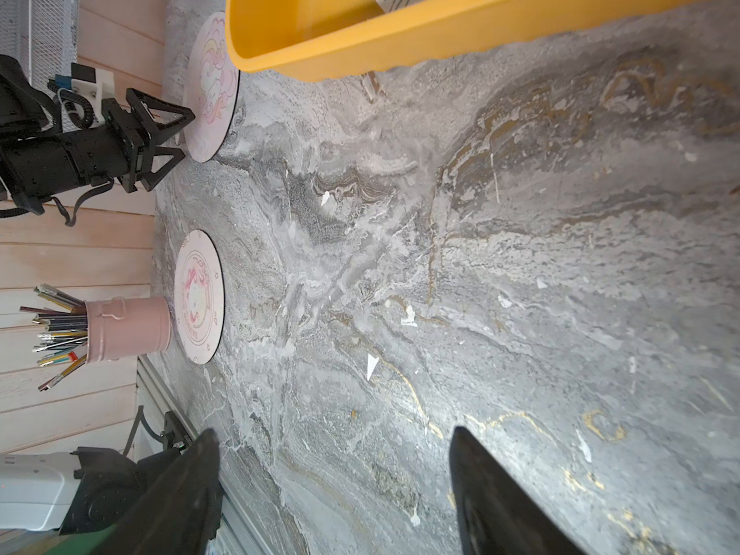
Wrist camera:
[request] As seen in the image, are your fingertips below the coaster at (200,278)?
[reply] Yes.
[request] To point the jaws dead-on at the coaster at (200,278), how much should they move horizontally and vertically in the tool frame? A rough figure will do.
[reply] Left: 0.21 metres, then down: 0.14 metres.
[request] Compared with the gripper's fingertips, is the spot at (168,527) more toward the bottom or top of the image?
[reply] Bottom.
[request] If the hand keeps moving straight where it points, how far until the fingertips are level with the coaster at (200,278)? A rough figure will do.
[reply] 0.34 metres.
